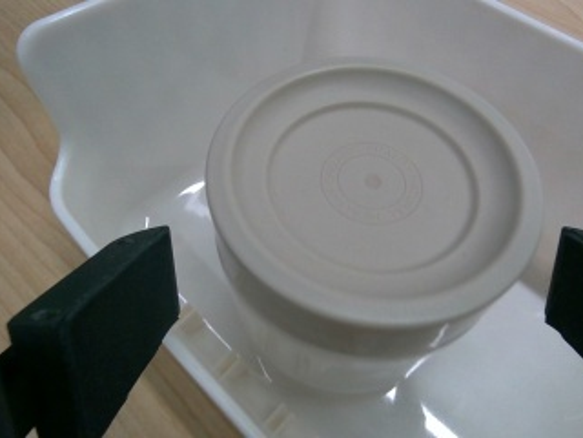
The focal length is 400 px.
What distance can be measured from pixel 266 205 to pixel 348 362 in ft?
0.135

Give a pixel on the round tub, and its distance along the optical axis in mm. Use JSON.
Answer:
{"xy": [368, 227], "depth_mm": 88}

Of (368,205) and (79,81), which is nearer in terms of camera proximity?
(368,205)

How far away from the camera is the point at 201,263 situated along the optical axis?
0.177 m

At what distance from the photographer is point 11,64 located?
0.827 ft

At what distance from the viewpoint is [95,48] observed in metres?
0.134

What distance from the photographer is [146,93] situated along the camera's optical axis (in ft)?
0.517

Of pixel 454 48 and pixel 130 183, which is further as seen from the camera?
pixel 130 183

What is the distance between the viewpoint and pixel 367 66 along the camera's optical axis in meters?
0.109

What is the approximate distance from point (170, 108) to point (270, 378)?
0.380ft

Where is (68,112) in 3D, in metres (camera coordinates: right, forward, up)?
(-0.074, 0.138, 0.036)

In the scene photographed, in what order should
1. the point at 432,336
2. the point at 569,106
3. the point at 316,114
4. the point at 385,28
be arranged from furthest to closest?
1. the point at 385,28
2. the point at 569,106
3. the point at 316,114
4. the point at 432,336

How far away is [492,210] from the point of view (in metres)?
0.088

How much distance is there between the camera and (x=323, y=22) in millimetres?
192

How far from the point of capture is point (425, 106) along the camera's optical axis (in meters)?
0.105

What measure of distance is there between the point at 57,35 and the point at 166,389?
0.408 ft

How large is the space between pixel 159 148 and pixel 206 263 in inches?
2.11

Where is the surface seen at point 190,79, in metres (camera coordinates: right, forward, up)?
(-0.042, 0.169, 0.058)
